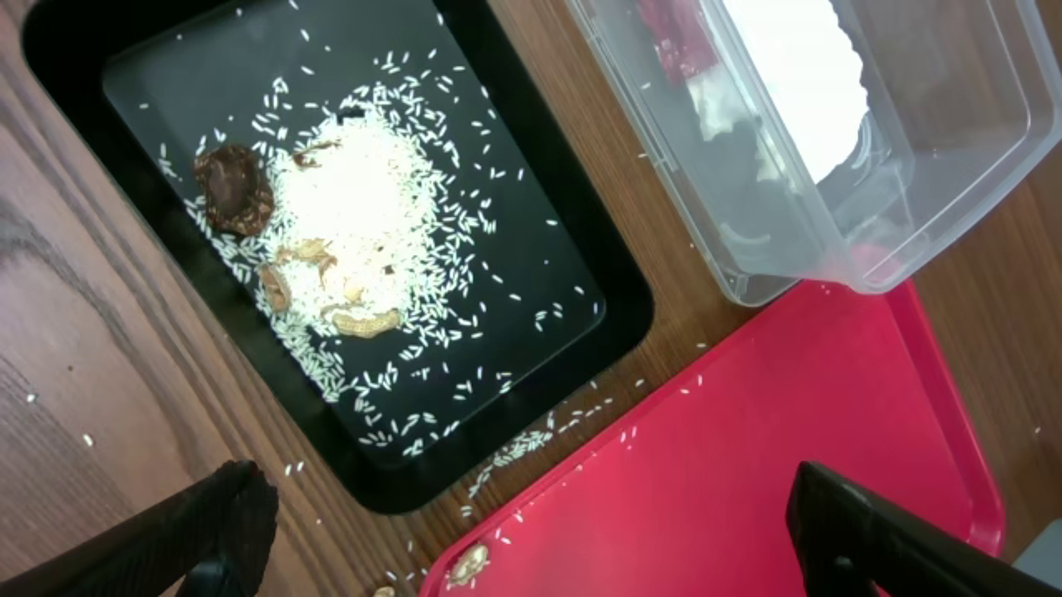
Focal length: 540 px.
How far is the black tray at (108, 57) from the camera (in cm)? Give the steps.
True size ≈ 19.5 cm
Opposite edges: (192, 282), (510, 45)
Size in pixels = √((510 - 192)² + (282 - 45)²) = 397 px
Depth = focal length · true size / size in pixels = 540 · 19.5 / 397 = 26.5 cm
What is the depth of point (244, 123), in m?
0.271
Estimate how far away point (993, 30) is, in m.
0.307
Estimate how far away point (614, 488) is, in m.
0.339
